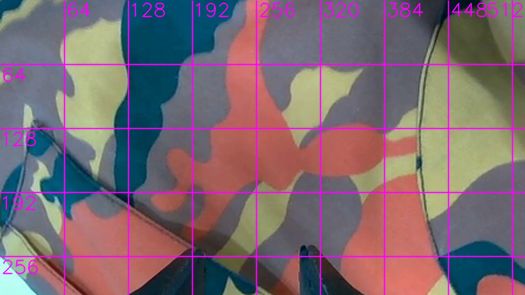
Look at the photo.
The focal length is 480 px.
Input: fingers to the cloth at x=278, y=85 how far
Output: The gap is 8.2 cm.
